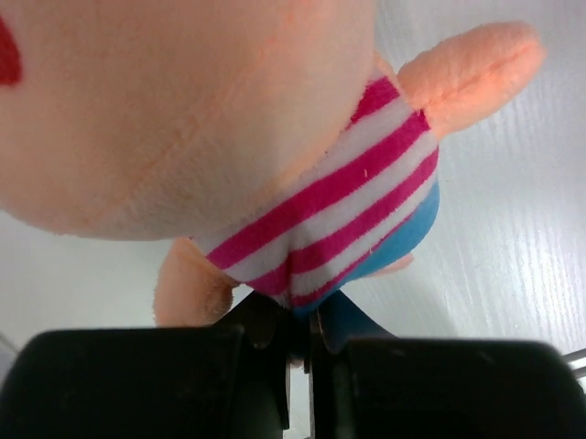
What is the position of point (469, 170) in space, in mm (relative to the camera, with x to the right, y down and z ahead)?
(88, -25, 182)

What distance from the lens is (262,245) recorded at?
8.2 centimetres

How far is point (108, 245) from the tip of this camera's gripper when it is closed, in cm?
11.6

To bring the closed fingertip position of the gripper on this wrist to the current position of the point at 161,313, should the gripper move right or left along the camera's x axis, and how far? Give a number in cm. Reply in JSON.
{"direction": "left", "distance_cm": 3.9}

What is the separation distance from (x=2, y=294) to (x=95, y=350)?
0.787ft

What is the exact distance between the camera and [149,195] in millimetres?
65

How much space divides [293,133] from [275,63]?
14 mm

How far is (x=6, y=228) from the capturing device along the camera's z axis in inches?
7.52

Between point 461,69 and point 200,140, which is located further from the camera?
point 461,69

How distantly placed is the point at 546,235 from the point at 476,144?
0.074m

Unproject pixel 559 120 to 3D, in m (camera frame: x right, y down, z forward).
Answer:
(0.127, -0.049, 0.172)

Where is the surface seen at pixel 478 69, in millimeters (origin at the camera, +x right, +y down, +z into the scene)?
(42, -35, 82)

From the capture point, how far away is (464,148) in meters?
0.177

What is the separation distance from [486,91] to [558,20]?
11.2 centimetres

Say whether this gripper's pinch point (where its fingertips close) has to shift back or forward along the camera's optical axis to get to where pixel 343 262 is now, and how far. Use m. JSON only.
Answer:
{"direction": "back", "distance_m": 0.064}

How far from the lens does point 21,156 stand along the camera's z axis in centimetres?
5.9

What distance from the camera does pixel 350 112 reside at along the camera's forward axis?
7.7 cm

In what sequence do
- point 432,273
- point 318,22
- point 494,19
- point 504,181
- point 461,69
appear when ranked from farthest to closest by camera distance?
point 432,273 > point 504,181 > point 494,19 > point 461,69 > point 318,22

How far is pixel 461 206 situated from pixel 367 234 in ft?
0.418

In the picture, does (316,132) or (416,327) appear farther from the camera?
(416,327)

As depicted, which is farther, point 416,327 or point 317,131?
point 416,327

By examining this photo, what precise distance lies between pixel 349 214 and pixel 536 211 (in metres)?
0.164

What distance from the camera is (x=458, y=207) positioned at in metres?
0.191

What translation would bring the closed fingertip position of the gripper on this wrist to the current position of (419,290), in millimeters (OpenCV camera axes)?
(73, 23, 67)

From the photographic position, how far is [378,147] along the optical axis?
0.081 meters

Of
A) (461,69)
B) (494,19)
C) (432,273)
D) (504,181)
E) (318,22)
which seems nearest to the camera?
(318,22)

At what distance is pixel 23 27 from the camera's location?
0.050 meters
